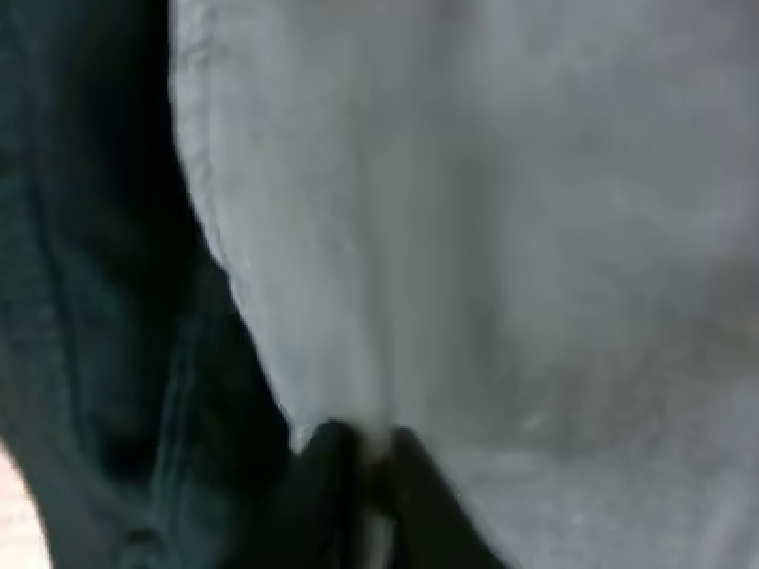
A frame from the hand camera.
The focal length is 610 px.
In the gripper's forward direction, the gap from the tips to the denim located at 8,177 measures 18 millimetres.
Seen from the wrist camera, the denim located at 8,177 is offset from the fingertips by 56 millimetres to the left.
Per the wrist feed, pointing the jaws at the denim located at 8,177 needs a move up.
